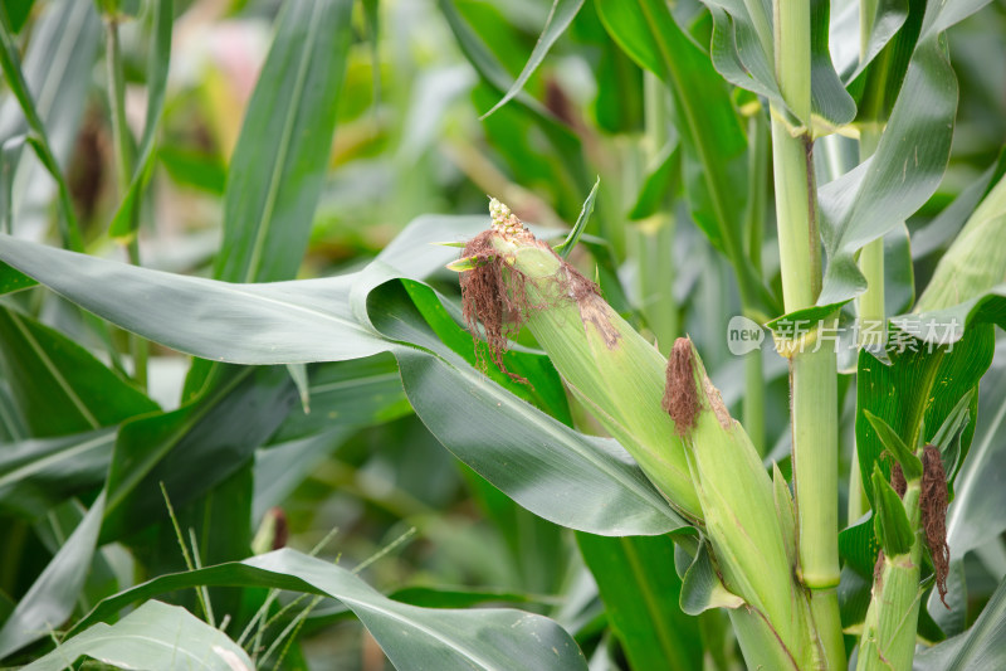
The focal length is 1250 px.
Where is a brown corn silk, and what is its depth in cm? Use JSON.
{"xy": [508, 288], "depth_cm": 63.9}
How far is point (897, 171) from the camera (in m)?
0.635
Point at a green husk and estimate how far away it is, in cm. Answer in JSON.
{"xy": [596, 358], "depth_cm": 62.9}
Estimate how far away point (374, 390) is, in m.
0.902
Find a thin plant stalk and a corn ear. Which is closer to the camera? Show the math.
Thin plant stalk: at (123, 173), depth ≈ 92.9 cm
Corn ear: at (741, 518), depth ≈ 62.5 cm
Comparison: 62.5 < 92.9
Closer to the camera: corn ear
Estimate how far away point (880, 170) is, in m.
0.640
